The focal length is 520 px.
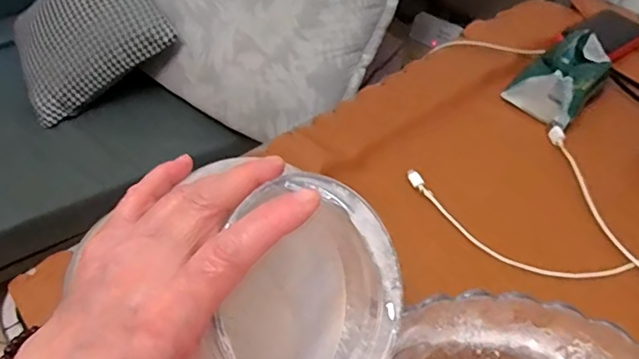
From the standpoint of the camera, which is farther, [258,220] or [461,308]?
[461,308]

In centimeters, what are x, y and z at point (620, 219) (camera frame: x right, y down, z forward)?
(30.6, 4.1, 58.7)

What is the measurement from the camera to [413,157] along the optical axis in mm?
602

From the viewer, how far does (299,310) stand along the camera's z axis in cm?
37.9

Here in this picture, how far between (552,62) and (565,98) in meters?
0.057

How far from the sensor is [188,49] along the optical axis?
1130 millimetres

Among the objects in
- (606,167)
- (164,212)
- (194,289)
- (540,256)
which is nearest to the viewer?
(194,289)

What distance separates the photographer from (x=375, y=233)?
292 millimetres

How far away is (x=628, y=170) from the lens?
2.087ft

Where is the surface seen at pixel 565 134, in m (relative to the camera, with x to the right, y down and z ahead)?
(0.282, -0.054, 0.654)

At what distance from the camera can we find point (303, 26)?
1.025 meters

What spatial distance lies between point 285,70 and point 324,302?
29.55 inches

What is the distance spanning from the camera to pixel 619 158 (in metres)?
0.647

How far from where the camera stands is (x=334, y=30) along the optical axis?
1.014 metres

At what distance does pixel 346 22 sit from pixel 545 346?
0.747 m

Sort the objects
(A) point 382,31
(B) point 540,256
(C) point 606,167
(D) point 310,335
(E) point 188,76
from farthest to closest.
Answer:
(E) point 188,76, (A) point 382,31, (C) point 606,167, (B) point 540,256, (D) point 310,335

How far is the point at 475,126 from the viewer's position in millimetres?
647

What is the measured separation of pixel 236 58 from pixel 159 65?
21.7 centimetres

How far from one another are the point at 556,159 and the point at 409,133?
16.5 centimetres

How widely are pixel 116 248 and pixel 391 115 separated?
461 mm

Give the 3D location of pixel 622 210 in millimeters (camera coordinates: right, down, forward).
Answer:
(312, 32, 595)

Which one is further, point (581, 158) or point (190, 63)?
point (190, 63)

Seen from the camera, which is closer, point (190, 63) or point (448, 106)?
point (448, 106)
